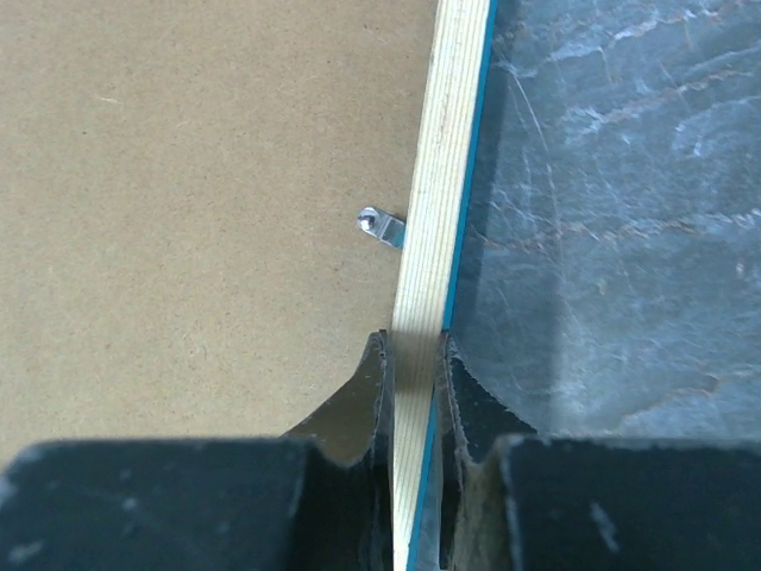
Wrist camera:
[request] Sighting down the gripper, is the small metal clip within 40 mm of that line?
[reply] yep
